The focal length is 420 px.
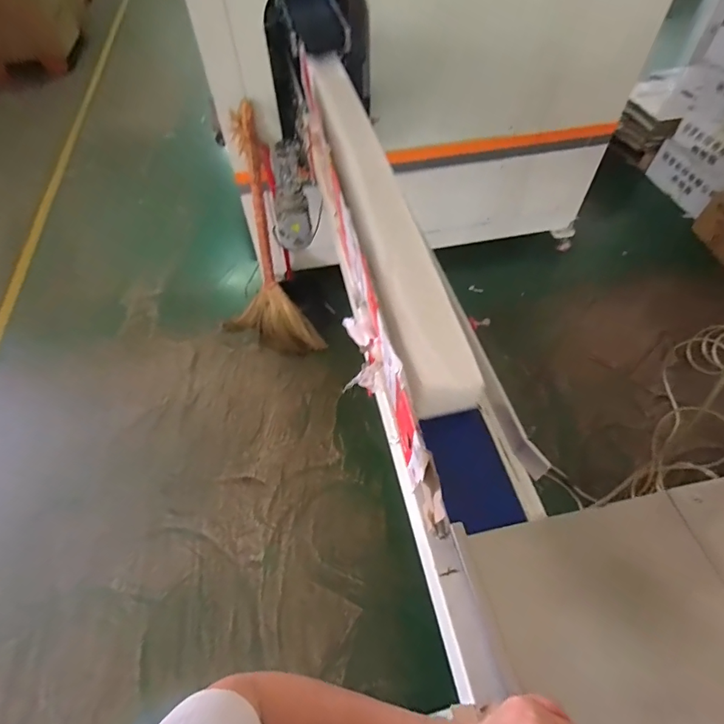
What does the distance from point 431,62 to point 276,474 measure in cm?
153.3

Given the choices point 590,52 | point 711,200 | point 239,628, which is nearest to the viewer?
point 239,628

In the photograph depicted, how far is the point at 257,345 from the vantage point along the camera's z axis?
1734 millimetres

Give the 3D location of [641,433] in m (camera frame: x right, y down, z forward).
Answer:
(0.984, 0.251, 1.493)

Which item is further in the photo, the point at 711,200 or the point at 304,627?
the point at 711,200

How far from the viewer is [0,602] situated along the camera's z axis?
1.321 meters

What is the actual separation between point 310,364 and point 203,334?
47.8 centimetres

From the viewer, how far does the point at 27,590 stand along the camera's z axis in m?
1.331

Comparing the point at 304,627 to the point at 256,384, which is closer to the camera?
the point at 304,627

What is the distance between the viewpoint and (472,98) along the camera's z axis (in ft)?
5.303

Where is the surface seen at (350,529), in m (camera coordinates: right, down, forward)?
(-0.038, 0.534, 1.353)

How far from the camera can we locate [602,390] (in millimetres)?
1632

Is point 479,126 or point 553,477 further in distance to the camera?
point 479,126

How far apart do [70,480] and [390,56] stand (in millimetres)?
1847

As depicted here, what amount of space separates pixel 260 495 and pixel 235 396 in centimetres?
41.1

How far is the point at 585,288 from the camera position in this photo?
1931 mm

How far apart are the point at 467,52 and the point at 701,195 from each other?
146.8 cm

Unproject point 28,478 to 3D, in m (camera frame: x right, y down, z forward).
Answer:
(-1.209, 0.424, 1.539)

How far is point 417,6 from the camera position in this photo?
4.383 ft

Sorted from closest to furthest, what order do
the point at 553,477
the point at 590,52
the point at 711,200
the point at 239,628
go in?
the point at 239,628 → the point at 553,477 → the point at 590,52 → the point at 711,200

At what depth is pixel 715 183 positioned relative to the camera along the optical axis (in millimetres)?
2050

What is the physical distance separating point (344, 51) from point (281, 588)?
61.31 inches

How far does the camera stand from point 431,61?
1.485m
